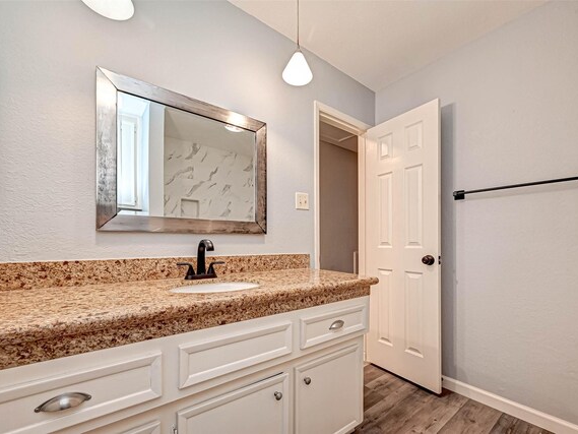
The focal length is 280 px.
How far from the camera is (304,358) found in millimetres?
1180

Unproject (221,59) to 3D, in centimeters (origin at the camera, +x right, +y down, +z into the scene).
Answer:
(-37, -88, 160)

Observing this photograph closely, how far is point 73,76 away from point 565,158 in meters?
2.42

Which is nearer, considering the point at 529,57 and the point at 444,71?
the point at 529,57

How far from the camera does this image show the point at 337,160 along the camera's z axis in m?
3.74

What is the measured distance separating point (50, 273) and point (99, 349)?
584 millimetres

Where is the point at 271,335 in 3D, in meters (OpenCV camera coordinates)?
(-0.06, 0.44, 1.05)

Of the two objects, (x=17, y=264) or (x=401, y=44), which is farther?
(x=401, y=44)

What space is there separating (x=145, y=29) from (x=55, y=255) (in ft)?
3.57

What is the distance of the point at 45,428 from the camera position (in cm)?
65

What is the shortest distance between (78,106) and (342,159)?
3.09m

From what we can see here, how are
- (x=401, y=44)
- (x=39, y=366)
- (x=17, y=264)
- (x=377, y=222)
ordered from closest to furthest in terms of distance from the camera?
1. (x=39, y=366)
2. (x=17, y=264)
3. (x=401, y=44)
4. (x=377, y=222)

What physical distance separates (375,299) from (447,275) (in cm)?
59

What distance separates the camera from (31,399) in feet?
2.08

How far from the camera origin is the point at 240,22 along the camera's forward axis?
168cm

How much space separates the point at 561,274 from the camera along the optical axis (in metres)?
1.53

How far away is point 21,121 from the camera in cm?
107

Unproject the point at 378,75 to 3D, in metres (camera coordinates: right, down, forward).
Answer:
(0.74, -1.16, 2.34)

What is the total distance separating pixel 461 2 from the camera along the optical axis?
5.30 feet

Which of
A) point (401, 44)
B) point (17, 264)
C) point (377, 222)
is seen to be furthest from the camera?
point (377, 222)

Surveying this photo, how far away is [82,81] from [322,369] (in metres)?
1.59

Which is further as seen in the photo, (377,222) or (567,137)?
(377,222)

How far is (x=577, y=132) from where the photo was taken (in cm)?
150
